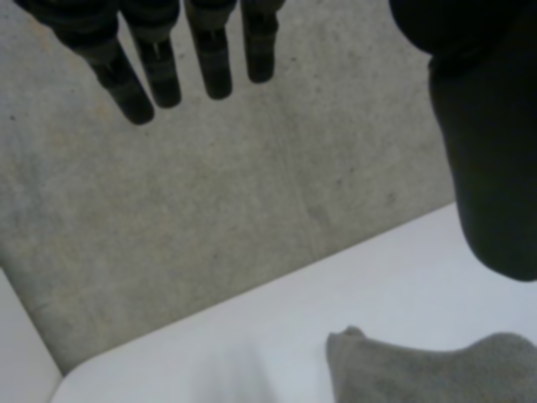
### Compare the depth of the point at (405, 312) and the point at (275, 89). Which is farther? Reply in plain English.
The point at (275, 89).

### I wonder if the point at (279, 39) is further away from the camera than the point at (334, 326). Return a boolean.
True

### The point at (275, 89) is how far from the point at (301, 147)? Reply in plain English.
12.7 cm

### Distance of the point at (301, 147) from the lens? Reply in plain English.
About 69.0 cm from the camera.

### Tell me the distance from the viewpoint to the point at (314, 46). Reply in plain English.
66.3 cm or so.

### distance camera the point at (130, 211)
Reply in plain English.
I'd say 62.8 cm.

